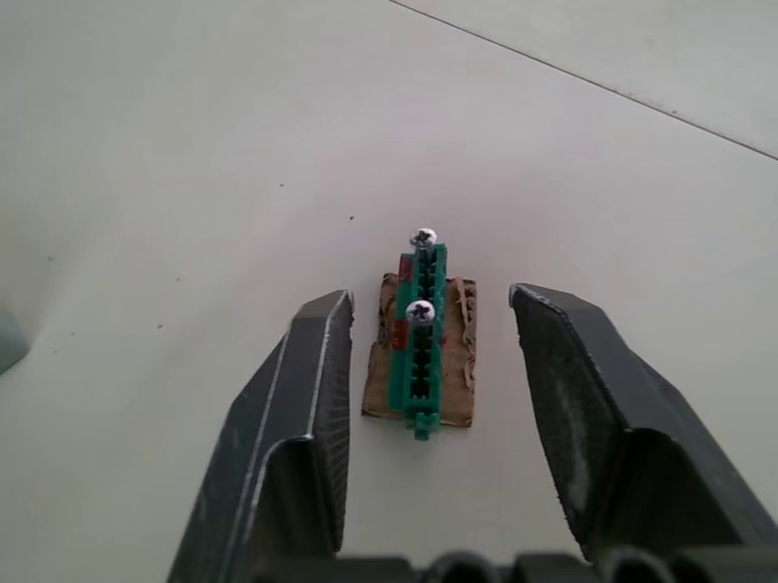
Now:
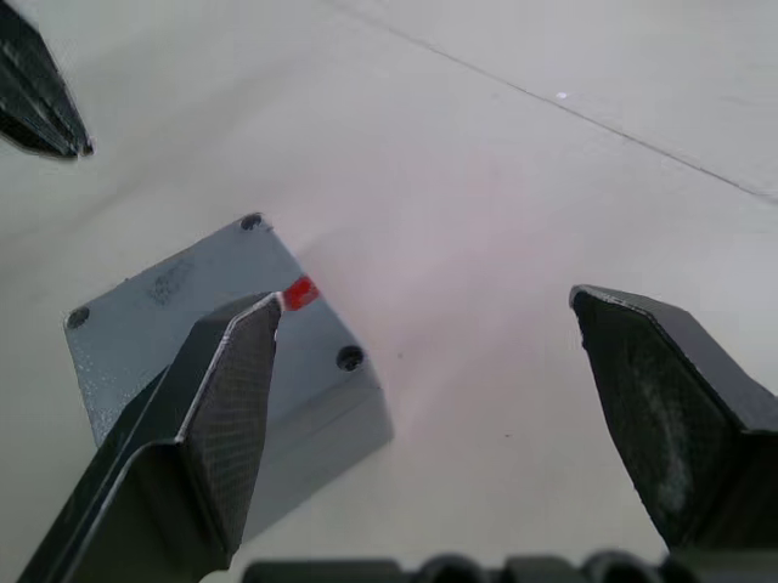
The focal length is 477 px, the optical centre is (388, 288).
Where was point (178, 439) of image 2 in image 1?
on the gripper
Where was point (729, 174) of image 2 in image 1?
[494, 38]
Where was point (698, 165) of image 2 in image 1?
[464, 32]
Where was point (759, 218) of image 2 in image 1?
[519, 80]
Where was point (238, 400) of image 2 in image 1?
on the gripper
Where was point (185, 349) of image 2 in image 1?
on the gripper
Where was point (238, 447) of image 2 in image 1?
on the gripper
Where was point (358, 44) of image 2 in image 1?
out of view
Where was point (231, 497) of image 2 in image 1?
on the gripper
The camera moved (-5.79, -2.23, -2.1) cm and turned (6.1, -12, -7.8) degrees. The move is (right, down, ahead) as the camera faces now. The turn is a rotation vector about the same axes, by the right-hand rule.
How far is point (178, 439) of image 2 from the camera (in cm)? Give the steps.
In image 1: it moves with the camera, so can't triangulate
Estimated depth ≈ 5.7 cm
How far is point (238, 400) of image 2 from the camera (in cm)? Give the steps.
In image 1: it moves with the camera, so can't triangulate
Estimated depth ≈ 7.3 cm
